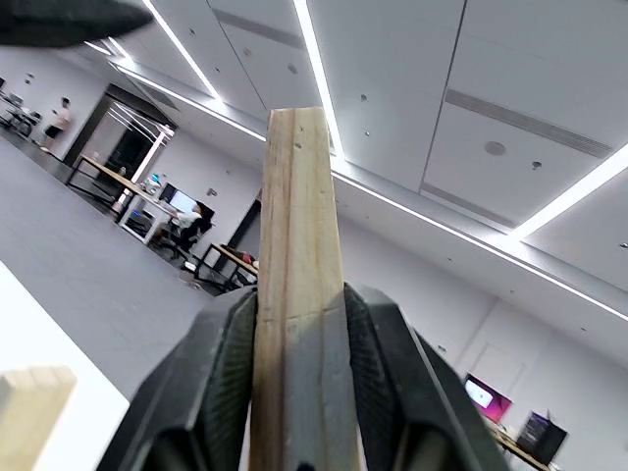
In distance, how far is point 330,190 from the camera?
115mm

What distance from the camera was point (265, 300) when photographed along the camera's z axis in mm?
91

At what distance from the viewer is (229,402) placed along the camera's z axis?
6.6 cm

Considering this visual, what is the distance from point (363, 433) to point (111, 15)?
23.7 centimetres

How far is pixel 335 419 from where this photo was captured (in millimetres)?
76

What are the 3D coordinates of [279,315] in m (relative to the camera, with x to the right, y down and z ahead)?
(-0.009, 0.017, 0.089)

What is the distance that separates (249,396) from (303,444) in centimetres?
1.8

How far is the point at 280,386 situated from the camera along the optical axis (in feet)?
0.26

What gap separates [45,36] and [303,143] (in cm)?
15.8

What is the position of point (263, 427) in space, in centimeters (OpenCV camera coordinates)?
(-1.2, 4.3, 7.6)

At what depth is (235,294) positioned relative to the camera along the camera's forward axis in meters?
0.09

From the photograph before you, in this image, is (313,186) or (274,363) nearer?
(274,363)

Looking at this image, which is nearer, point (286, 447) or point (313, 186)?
point (286, 447)

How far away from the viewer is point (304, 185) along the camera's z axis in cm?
11.6

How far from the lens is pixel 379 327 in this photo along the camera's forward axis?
0.225ft

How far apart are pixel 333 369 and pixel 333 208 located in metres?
0.06

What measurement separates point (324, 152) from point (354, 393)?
9.3cm

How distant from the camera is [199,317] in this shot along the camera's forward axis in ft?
0.24

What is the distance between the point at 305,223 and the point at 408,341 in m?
0.06

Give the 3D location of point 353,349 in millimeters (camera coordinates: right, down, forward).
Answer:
(12, 25, 81)
